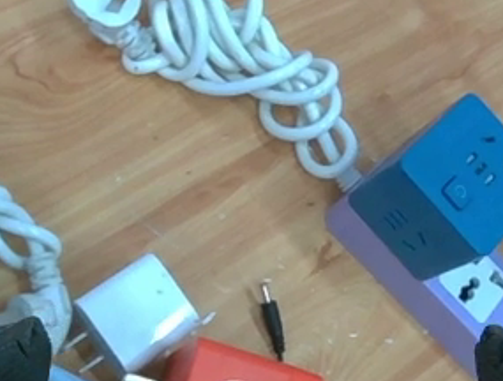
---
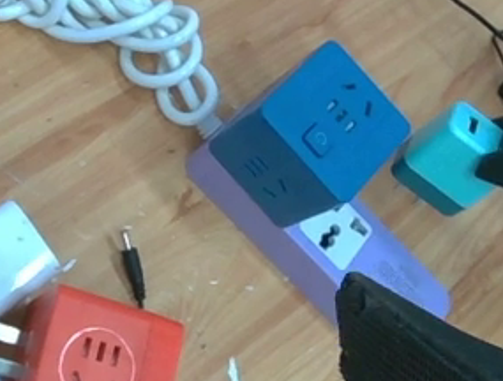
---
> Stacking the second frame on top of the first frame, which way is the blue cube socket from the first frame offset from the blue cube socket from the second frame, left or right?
Right
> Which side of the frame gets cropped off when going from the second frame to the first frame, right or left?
Right
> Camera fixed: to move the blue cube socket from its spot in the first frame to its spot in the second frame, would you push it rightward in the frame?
No
